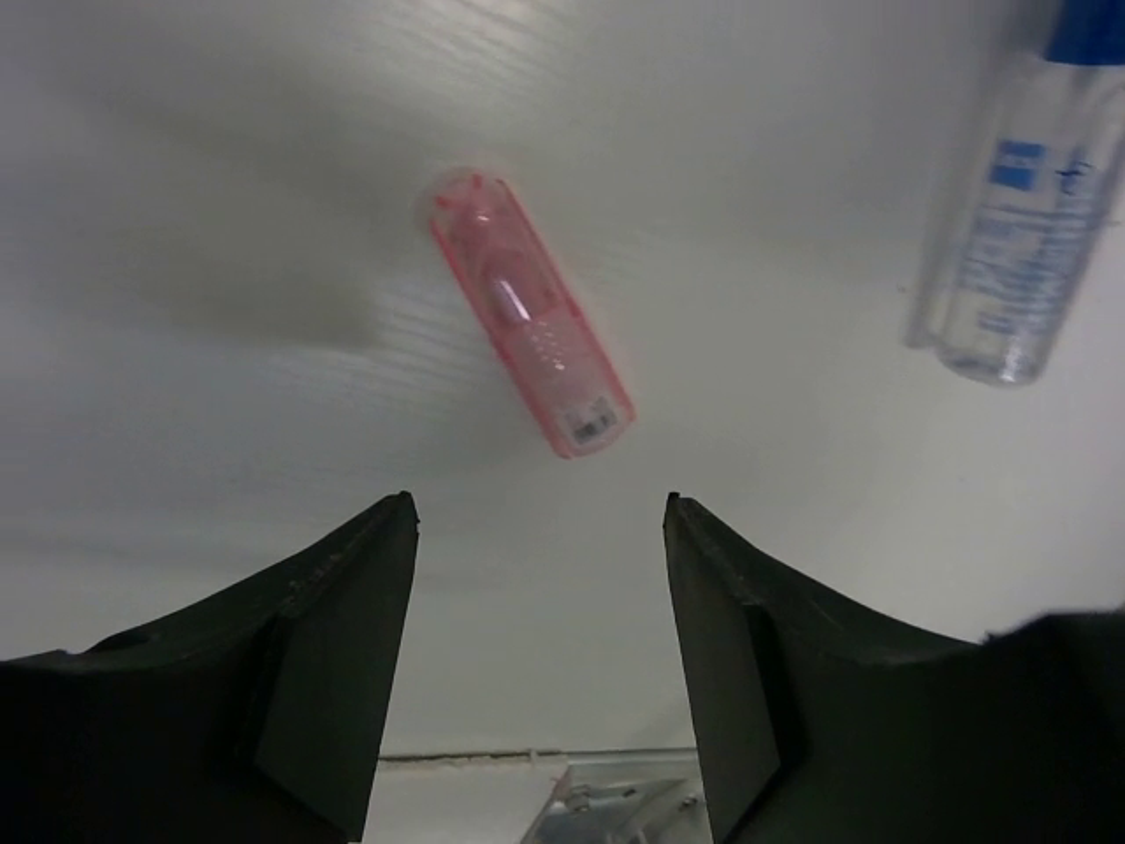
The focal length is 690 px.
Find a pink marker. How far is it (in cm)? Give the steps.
Pixel: (533, 320)
Opposite edges: (451, 179), (605, 446)
Apparent size = √((605 − 451)² + (446 − 179)²) = 308 px
Real size ≈ 8.2 cm
Distance from the camera = focal length × real size / apparent size = 690 × 8.2 / 308 = 18.4 cm
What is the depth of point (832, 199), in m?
0.191
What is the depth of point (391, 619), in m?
0.128
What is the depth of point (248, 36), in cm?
13.1
